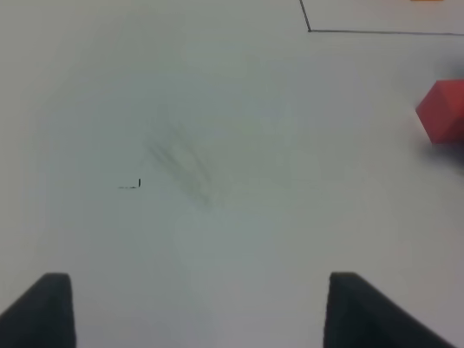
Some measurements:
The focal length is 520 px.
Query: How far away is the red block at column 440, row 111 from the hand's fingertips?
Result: 40.8 cm
